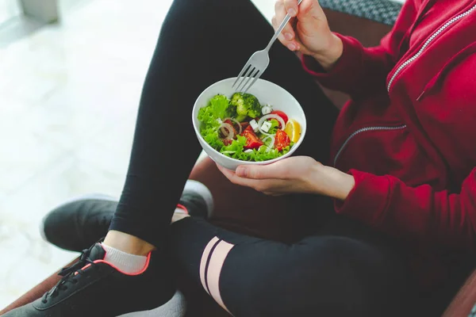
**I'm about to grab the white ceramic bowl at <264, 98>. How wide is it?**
About 14.9 cm.

